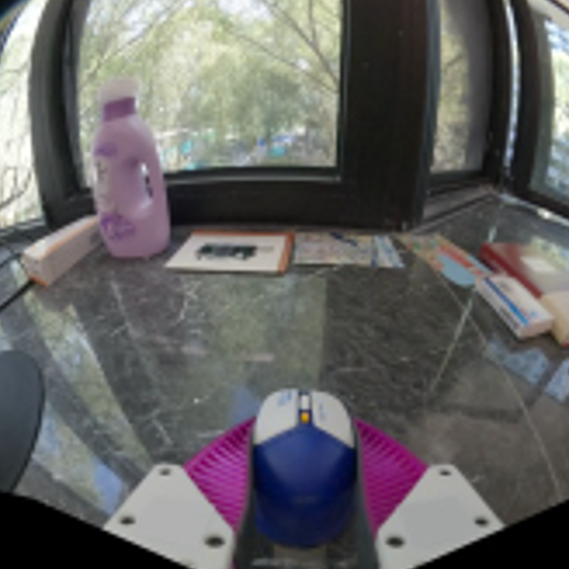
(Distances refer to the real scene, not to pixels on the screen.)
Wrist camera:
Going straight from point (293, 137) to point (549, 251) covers 60.1cm.
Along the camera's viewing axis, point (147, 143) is 34.2cm out.
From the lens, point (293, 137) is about 46.0cm away.
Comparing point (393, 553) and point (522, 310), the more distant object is point (522, 310).
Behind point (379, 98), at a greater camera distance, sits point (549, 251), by 12.8cm.
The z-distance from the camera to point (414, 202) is 45.1cm.
